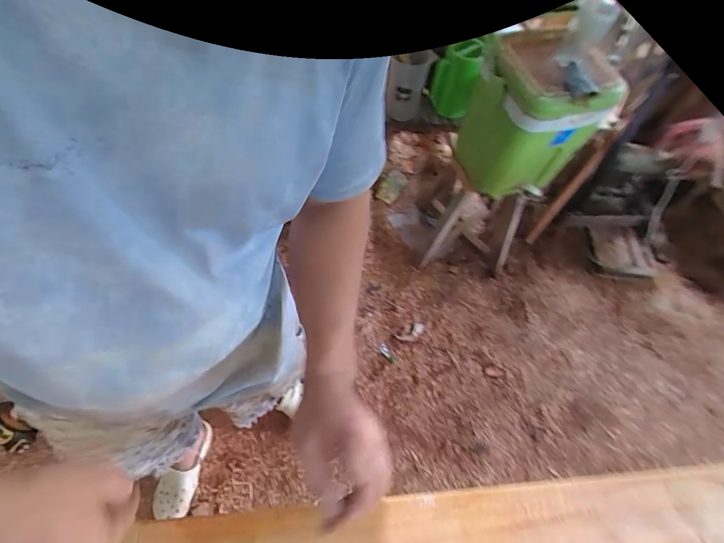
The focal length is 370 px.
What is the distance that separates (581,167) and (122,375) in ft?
4.944

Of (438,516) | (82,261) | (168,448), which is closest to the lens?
(82,261)

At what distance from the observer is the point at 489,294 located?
4.614 feet

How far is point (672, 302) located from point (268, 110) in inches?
65.42

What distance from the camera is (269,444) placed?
3.823 ft

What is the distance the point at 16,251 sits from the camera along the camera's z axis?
0.193m

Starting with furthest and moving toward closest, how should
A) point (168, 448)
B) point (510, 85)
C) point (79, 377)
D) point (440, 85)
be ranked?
point (440, 85), point (510, 85), point (168, 448), point (79, 377)

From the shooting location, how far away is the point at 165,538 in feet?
1.213

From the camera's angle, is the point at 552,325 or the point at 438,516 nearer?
the point at 438,516

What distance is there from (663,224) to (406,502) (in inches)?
56.60

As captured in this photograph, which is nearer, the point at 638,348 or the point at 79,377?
the point at 79,377

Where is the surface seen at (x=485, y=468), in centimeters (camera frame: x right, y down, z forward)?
(39.3, 62.6, 116.3)

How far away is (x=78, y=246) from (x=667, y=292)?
1.763m

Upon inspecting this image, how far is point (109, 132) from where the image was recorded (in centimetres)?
18.2

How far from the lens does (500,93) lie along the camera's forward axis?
841 millimetres

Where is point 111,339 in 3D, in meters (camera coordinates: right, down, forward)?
(-0.184, 0.050, 0.269)

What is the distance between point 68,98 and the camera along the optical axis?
16.7 cm

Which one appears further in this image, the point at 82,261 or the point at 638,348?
the point at 638,348

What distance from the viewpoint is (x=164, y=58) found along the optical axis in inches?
6.85

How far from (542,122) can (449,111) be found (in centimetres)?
40.9

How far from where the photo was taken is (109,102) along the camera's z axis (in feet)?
0.561

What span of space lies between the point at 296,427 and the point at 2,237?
0.269 m

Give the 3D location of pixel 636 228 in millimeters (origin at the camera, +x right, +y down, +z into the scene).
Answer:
(964, -150, 1283)
